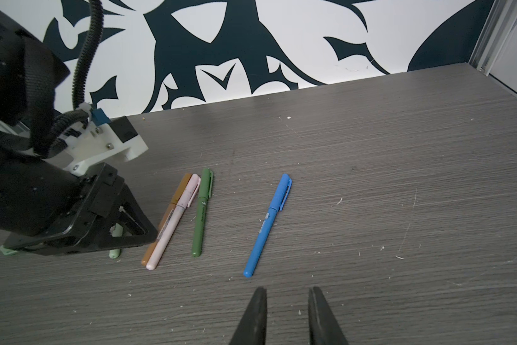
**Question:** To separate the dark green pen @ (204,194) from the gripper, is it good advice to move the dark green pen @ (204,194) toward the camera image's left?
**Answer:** Yes.

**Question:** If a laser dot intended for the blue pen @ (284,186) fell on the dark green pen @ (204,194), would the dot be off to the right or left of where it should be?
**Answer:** Left.

